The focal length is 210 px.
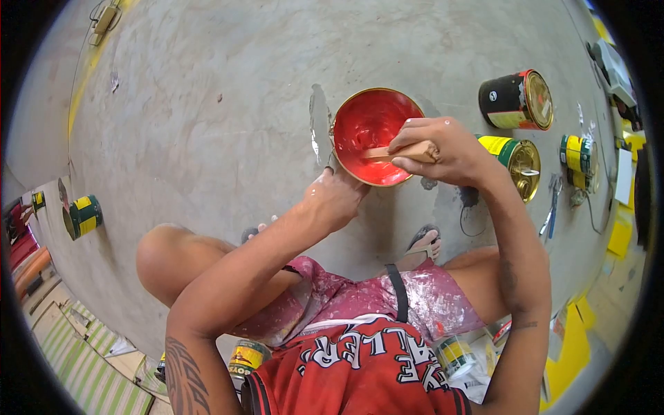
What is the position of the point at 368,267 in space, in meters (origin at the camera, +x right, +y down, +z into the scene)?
(0.119, 0.206, 0.610)

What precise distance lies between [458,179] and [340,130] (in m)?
0.24

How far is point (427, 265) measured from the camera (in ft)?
1.41

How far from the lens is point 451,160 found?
0.22m

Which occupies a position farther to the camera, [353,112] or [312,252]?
[312,252]

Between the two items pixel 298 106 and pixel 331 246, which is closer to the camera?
pixel 298 106

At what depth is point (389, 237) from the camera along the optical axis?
582 millimetres

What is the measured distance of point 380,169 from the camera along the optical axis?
405 millimetres

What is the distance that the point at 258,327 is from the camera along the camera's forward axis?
12.00 inches

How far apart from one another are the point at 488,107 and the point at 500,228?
17.80 inches

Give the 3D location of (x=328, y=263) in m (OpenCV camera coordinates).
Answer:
(0.000, 0.183, 0.586)

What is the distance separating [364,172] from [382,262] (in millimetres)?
333

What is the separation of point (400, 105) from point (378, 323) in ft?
1.31

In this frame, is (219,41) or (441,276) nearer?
(441,276)

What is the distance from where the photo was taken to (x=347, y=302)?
39.3cm

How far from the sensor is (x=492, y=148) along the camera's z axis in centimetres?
39.0

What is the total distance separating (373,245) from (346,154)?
305mm

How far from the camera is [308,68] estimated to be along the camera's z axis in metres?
0.46

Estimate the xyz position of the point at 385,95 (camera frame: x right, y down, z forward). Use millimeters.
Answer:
(111, -201, 367)

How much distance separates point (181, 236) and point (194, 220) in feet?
1.16

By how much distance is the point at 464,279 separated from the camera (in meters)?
0.34

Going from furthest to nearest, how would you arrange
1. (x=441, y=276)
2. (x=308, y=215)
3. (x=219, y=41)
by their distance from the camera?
(x=219, y=41) → (x=441, y=276) → (x=308, y=215)

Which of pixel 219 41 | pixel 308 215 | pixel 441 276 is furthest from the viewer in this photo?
pixel 219 41
